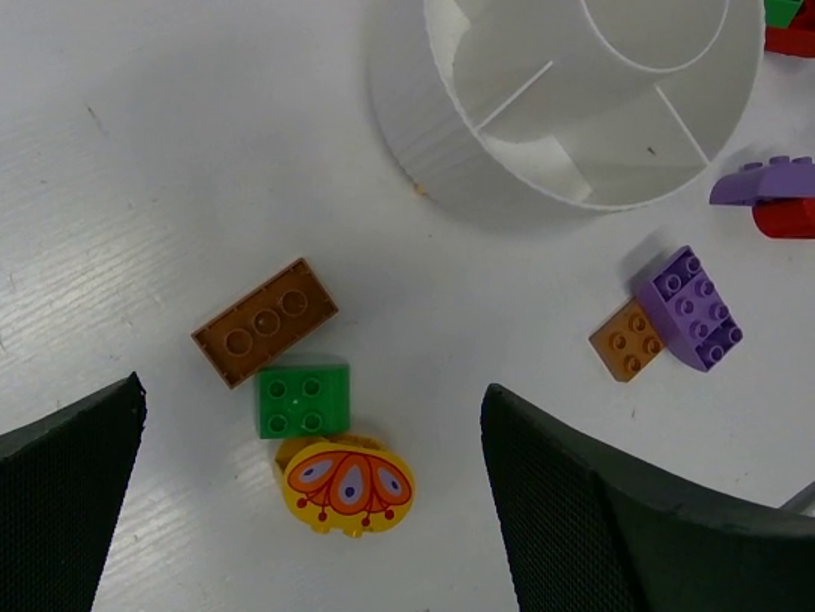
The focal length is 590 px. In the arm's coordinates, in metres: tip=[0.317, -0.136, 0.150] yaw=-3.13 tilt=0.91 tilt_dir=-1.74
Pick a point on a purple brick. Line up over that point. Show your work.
Purple brick: at (683, 304)
Spot straight below the gripper: (258, 360)
Gap right in the image: about 0.219 m
Gap up in the image: about 0.030 m
Image right, in the arm's axes = (cos(yaw), sin(yaw)) = (cos(-3.13), sin(-3.13)) = (-1.000, -0.012)
Image up, in the arm's axes = (-sin(yaw), cos(yaw)) = (0.012, -1.000)
Move = gap right * image right + gap up * image up = 0.219 * (-1.000, -0.012) + 0.030 * (0.012, -1.000) = (-0.219, -0.033) m
Target = tip + move = (0.317, -0.136) + (-0.219, -0.033) = (0.098, -0.169) m
Length of the move = sqrt((-0.219)^2 + (-0.033)^2) = 0.221 m
Lined up to begin with (within 0.02 m)? 0.221 >= 0.02, so no
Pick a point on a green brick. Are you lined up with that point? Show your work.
Green brick: at (301, 400)
Spot straight below the gripper: (258, 360)
Gap right in the image: about 0.019 m
Gap up in the image: about -0.018 m
Image right, in the arm's axes = (cos(yaw), sin(yaw)) = (cos(-3.13), sin(-3.13)) = (-1.000, -0.012)
Image up, in the arm's axes = (-sin(yaw), cos(yaw)) = (0.012, -1.000)
Move = gap right * image right + gap up * image up = 0.019 * (-1.000, -0.012) + (-0.018) * (0.012, -1.000) = (-0.019, 0.018) m
Target = tip + move = (0.317, -0.136) + (-0.019, 0.018) = (0.298, -0.118) m
Length of the move = sqrt((-0.019)^2 + 0.018^2) = 0.026 m
Lined up (within 0.02 m)? 0.026 >= 0.02, so no
